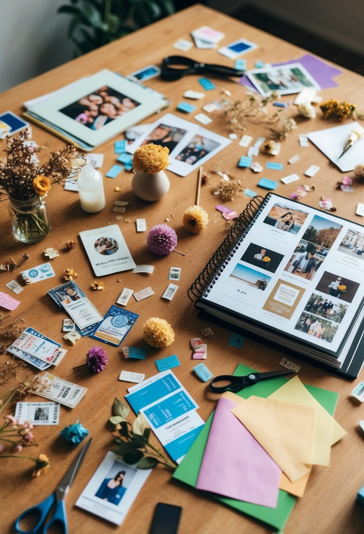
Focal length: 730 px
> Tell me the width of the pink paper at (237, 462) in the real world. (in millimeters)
Approximately 115 millimeters.
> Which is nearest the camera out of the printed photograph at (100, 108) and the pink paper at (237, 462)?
The closer one is the pink paper.
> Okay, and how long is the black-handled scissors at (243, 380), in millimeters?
That's around 141 millimeters.
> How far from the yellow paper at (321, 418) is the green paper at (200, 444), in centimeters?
The distance is about 19.8 centimeters.
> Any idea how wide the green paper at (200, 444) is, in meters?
My estimate is 0.208 meters.
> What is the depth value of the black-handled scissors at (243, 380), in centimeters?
Somewhere near 118.6 centimeters.
